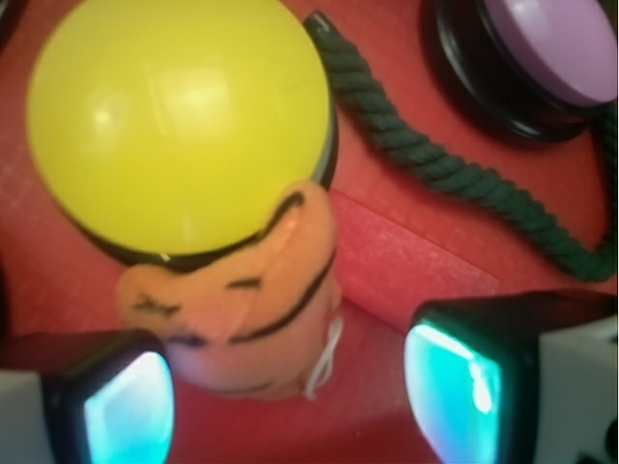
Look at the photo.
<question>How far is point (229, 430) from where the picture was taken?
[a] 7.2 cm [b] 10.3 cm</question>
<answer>b</answer>
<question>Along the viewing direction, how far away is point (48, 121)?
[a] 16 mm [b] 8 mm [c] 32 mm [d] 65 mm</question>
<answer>d</answer>
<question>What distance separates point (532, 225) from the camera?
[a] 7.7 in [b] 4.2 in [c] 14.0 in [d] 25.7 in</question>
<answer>b</answer>
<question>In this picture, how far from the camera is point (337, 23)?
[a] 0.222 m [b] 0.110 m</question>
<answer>b</answer>
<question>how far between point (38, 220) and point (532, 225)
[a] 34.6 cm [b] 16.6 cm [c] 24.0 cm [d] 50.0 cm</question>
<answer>b</answer>
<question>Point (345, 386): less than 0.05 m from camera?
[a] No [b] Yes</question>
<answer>a</answer>
